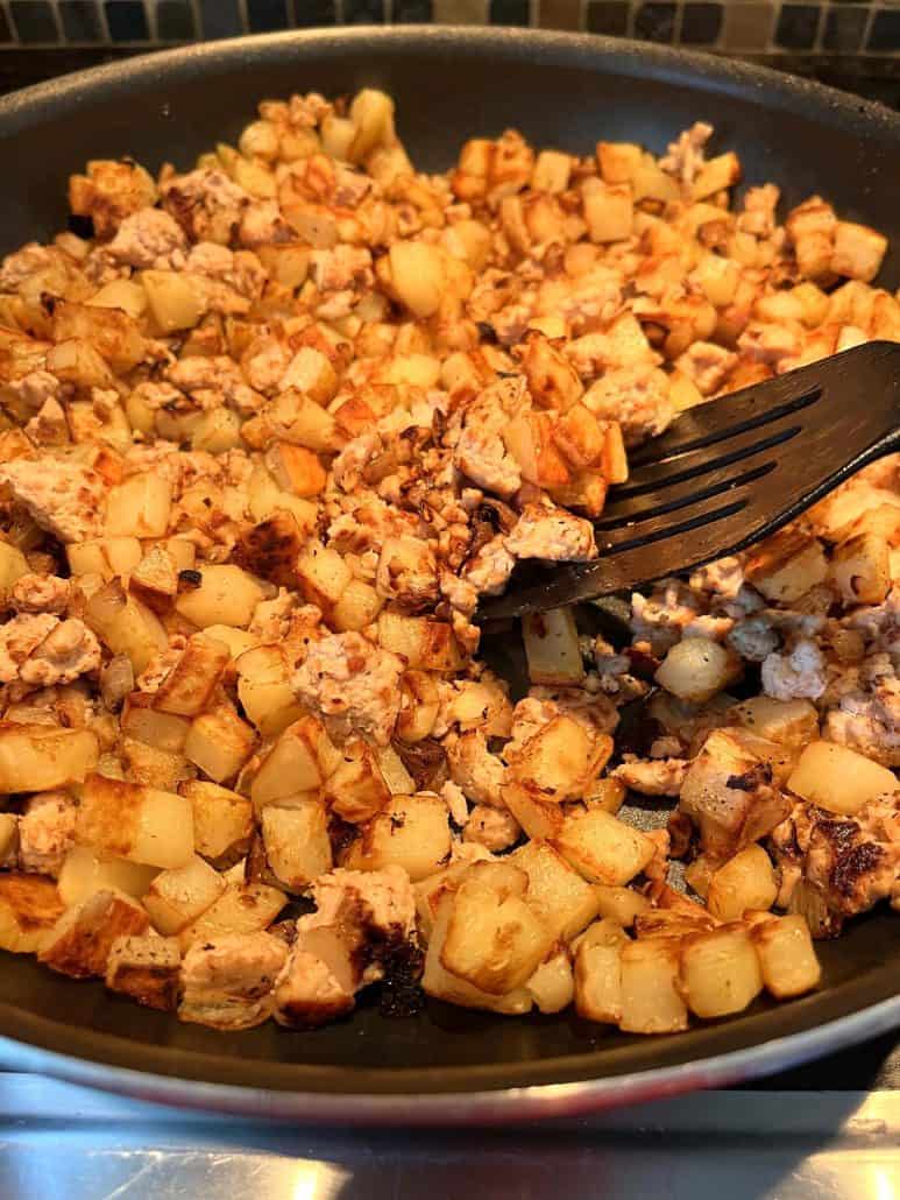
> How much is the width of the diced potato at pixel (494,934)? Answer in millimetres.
21 mm
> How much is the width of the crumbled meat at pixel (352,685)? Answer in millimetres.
20 mm
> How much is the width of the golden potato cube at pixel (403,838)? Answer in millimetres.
20 mm
